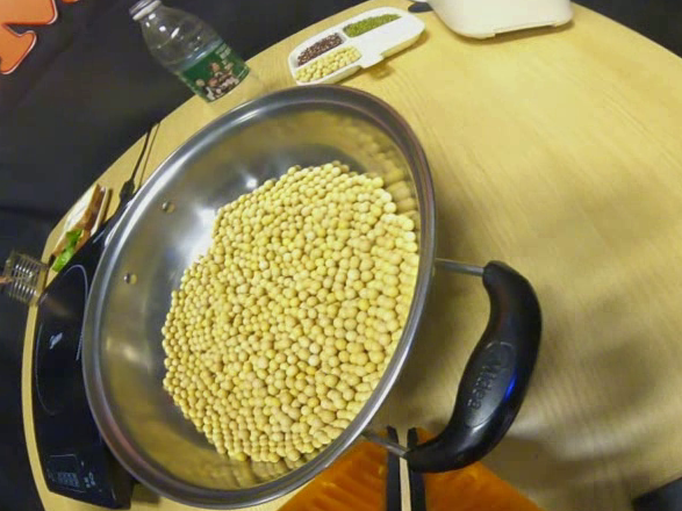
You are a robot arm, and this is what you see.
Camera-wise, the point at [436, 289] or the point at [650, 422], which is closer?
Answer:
the point at [650, 422]
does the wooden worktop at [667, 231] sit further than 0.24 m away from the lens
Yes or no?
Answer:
no
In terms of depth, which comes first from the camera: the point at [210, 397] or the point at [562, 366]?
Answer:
the point at [562, 366]
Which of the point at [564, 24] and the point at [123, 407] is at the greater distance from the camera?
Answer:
the point at [564, 24]
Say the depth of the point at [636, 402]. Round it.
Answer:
about 0.11 m
